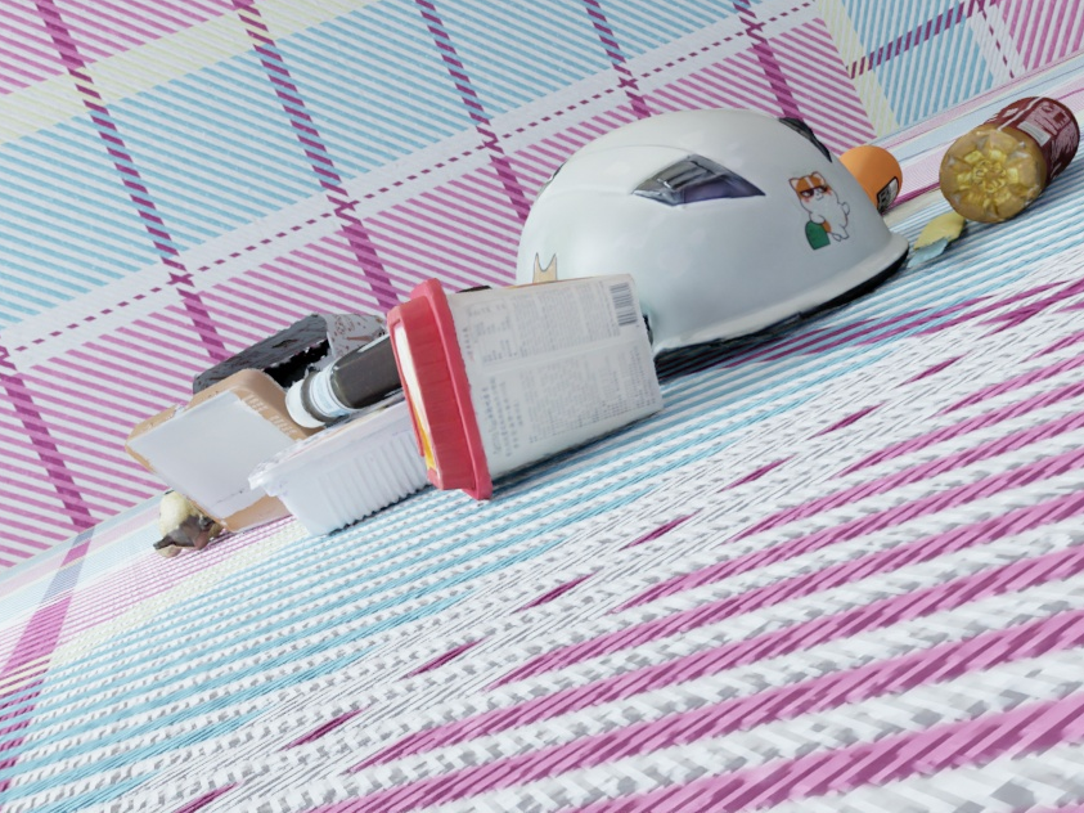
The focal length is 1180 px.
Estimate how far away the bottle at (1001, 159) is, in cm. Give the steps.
Endpoints: (948, 202), (1074, 115)
Actual size ≈ 9.8 cm
Apparent size = √((1074 − 948)² + (202 − 115)²) = 153 px
Depth = focal length × actual size / apparent size = 1180 × 9.8 / 153 = 75.6 cm
